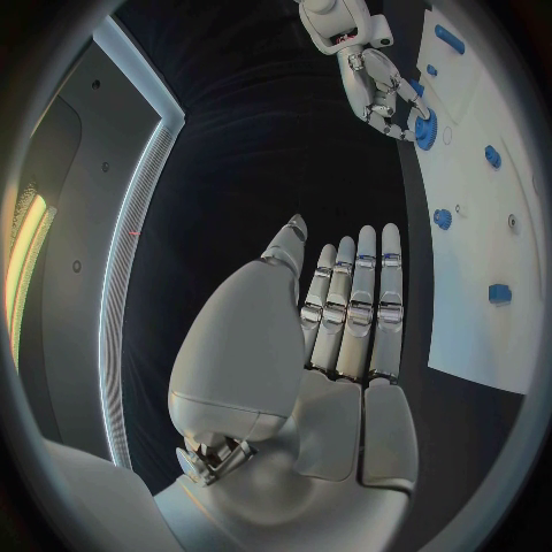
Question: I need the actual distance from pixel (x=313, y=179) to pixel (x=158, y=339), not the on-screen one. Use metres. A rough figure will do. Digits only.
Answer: 1.10

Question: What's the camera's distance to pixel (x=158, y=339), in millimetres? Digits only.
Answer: 745

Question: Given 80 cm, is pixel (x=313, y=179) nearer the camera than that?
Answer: Yes.

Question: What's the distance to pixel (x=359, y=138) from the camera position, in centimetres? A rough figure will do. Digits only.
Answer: 61

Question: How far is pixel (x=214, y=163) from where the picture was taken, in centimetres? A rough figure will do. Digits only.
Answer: 83

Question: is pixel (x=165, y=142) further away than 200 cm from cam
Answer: No.

